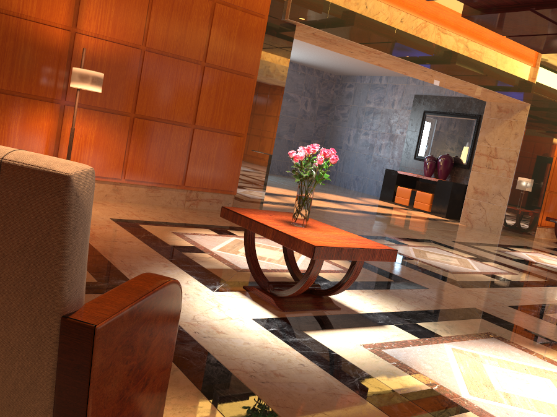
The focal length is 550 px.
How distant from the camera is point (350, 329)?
3.55 m

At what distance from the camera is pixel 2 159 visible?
1.37m

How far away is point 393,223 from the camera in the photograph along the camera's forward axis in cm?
985

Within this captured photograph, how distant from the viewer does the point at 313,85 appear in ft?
56.3

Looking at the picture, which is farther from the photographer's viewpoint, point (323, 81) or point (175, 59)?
point (323, 81)

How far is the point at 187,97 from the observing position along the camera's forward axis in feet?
22.6

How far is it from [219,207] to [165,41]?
90.1 inches

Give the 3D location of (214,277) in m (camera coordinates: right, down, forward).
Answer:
(-0.48, 0.52, 4.17)

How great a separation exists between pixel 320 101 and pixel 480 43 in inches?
312

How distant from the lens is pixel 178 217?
643cm

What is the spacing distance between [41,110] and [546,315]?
5498 mm

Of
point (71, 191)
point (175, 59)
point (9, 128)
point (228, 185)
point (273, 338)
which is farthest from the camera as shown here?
point (228, 185)

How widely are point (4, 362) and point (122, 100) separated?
17.5 feet

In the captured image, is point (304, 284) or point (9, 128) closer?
point (304, 284)

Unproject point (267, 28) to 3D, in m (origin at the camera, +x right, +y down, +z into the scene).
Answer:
(-0.15, -2.44, 7.37)

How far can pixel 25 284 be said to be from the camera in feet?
4.68

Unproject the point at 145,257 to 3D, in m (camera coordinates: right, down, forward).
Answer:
(-1.06, 0.39, 4.39)

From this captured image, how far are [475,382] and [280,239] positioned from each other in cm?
141

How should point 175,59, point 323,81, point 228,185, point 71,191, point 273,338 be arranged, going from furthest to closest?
point 323,81 > point 228,185 > point 175,59 > point 273,338 > point 71,191

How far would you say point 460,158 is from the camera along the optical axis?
1349 centimetres

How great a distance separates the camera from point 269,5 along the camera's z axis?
23.9 feet

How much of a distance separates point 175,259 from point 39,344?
120 inches

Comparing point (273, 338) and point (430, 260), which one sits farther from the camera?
point (430, 260)
